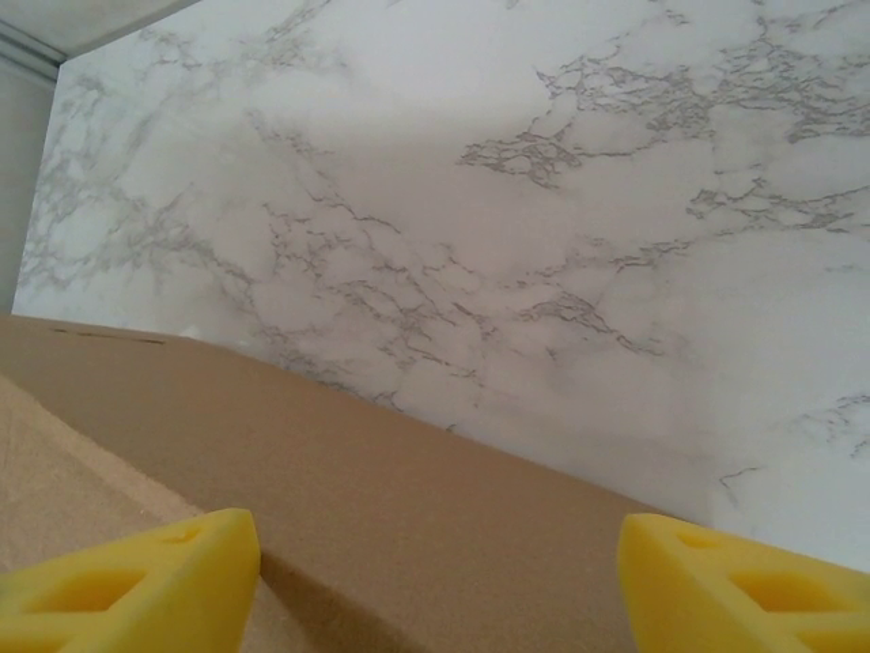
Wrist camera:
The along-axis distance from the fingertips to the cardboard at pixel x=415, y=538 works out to 2.2cm.
